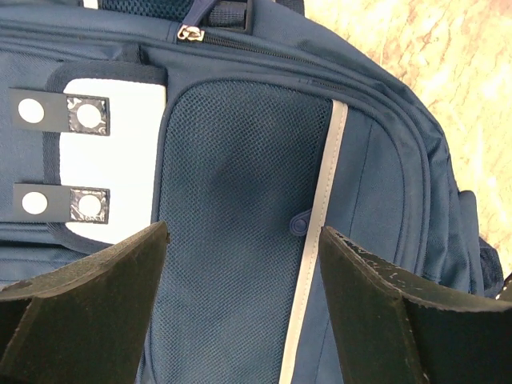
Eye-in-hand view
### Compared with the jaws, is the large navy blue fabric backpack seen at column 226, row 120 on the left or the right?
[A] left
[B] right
A

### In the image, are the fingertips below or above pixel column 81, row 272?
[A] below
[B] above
B

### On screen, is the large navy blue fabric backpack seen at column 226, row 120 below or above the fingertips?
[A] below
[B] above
B

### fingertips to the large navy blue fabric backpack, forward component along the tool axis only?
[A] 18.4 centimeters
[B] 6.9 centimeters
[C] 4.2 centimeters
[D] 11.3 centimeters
B

